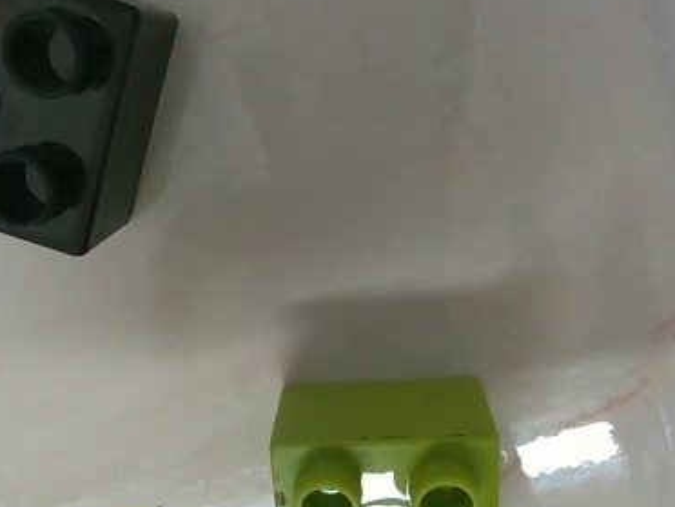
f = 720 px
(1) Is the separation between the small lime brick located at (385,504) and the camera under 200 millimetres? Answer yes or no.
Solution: yes
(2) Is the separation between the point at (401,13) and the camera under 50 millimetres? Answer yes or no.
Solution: no
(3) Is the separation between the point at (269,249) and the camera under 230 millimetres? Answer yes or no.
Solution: yes
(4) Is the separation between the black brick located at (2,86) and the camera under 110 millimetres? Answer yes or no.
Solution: yes
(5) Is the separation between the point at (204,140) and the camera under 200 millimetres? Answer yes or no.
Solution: yes
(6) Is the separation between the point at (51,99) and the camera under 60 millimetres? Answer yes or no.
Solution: no
